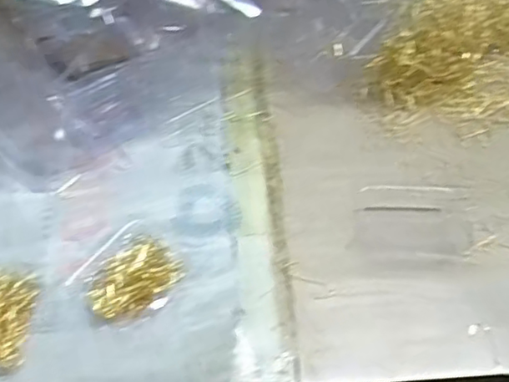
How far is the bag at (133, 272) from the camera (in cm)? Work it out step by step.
Opposite edges: (92, 321), (171, 247)
Physical size ≈ 7.8 cm
Size in the image = sqrt((171 - 92)^2 + (321 - 247)^2) = 108 px
Focal length ≈ 610 px
Depth = focal length * physical size / size in the image = 610 * 7.8 / 108 = 44.1 cm
